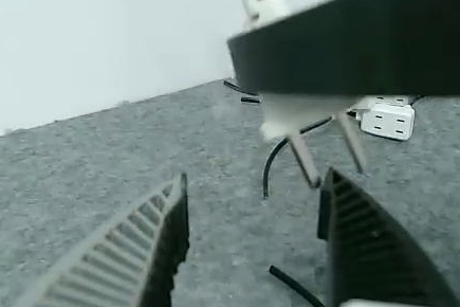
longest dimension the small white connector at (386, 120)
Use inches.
Maybe 2.0 in.
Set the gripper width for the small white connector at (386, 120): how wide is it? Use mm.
Around 33 mm across.
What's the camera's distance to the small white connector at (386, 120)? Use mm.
Maybe 483 mm.
